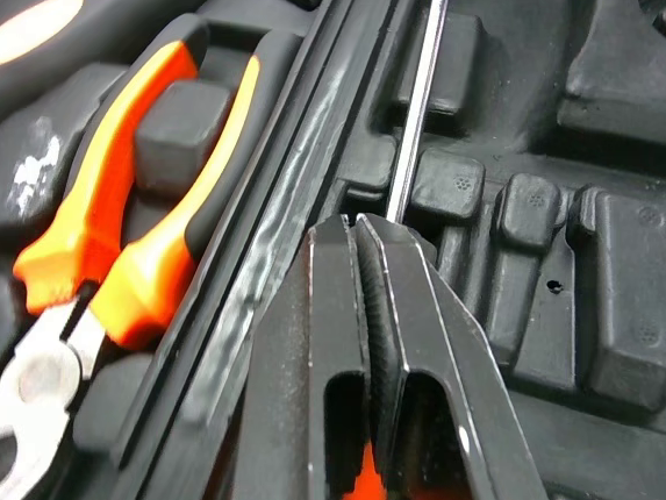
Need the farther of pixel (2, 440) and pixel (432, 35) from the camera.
pixel (432, 35)
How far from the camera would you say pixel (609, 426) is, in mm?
105
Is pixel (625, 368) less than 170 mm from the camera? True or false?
true
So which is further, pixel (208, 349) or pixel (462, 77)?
pixel (462, 77)
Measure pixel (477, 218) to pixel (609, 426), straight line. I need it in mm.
58
